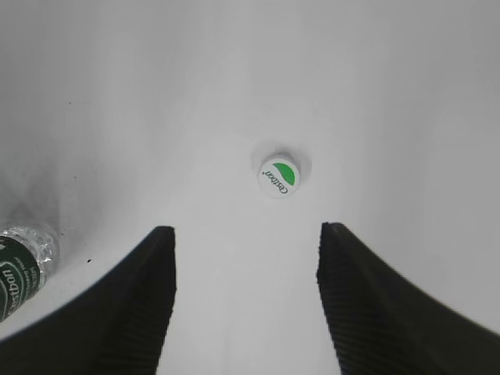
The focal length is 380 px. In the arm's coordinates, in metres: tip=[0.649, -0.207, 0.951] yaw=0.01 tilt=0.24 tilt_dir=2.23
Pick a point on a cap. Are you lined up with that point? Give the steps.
Cap: at (279, 176)
Spot straight below the gripper: (276, 156)
Error right in the picture ≈ 0.002 m
Error up in the picture ≈ -0.016 m
Picture right, in the arm's axes = (cos(yaw), sin(yaw)) = (cos(0.01), sin(0.01)) = (1.000, 0.010)
Picture up, in the arm's axes = (-sin(yaw), cos(yaw)) = (-0.010, 1.000)
Move = error right * picture right + error up * picture up = 0.002 * (1.000, 0.010) + (-0.016) * (-0.010, 1.000) = (0.002, -0.016) m
New position = tip + move = (0.649, -0.207) + (0.002, -0.016) = (0.651, -0.223) m
Length of the move = sqrt(0.002^2 + (-0.016)^2) = 0.016 m
Lined up (within 0.02 m)? 0.016 < 0.02, so yes
